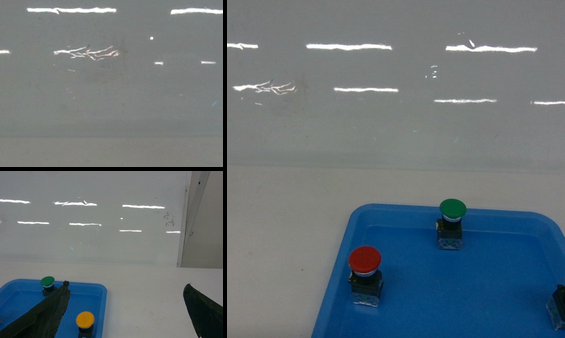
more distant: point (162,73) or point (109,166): point (162,73)
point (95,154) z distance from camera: 0.561 m
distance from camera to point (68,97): 0.629 m
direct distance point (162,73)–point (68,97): 0.201 m
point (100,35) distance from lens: 0.609 m
